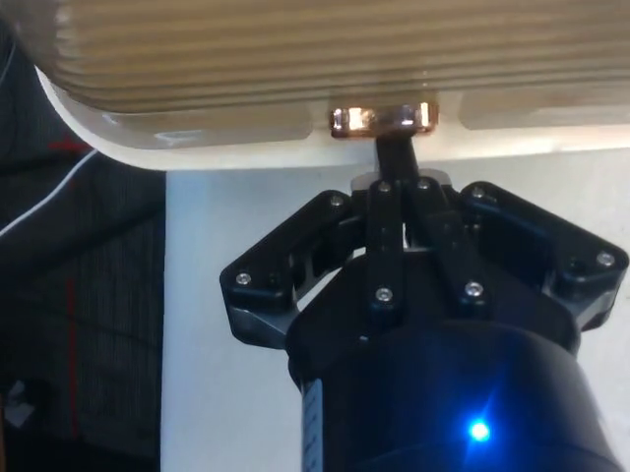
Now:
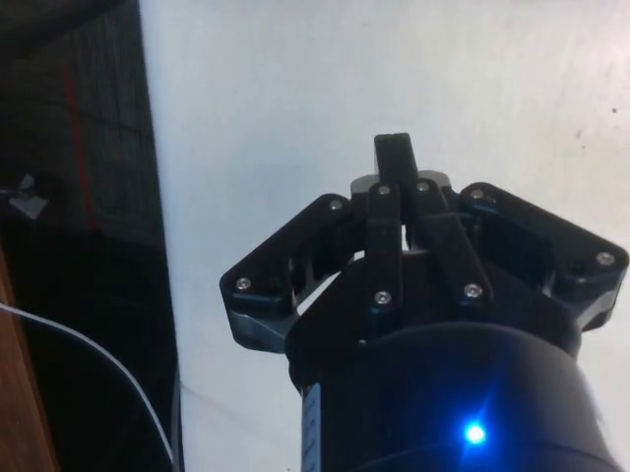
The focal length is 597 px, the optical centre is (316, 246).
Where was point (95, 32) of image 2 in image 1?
[102, 250]
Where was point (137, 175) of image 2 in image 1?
[126, 379]
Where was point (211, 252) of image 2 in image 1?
[200, 438]
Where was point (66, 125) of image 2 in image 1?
[63, 333]
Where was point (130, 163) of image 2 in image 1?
[120, 368]
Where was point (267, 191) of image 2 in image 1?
[252, 378]
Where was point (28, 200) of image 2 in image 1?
[15, 407]
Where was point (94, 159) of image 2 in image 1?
[86, 365]
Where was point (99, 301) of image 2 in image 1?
out of view
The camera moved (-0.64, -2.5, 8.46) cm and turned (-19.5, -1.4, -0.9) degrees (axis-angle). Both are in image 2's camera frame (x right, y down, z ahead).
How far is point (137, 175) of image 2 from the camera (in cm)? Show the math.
Same point in image 1: (126, 379)
Lens distortion: small
With the camera's turn undone = (126, 379) rotated by (19.5, 1.4, 0.9) degrees = (144, 170)
Disparity in x = 144 − 137 = 7 px, too small to triangulate
Depth ≈ 145.4 cm
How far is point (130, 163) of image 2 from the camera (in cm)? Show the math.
Same point in image 1: (120, 368)
Lens distortion: small
With the camera's turn undone = (120, 368) rotated by (19.5, 1.4, 0.9) degrees = (138, 160)
Disparity in x = 138 − 130 = 8 px, too small to triangulate
Depth ≈ 143.9 cm
